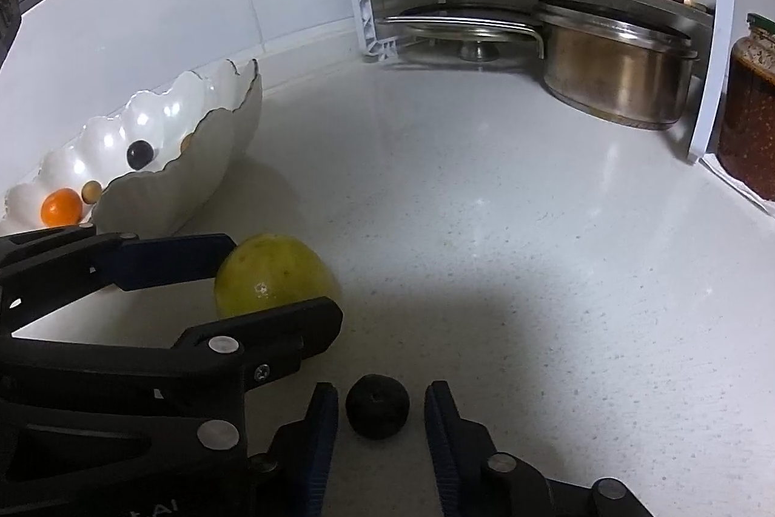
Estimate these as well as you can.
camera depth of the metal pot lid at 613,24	7.4 inches
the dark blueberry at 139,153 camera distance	11.4 inches
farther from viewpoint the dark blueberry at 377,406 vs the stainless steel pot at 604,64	the stainless steel pot
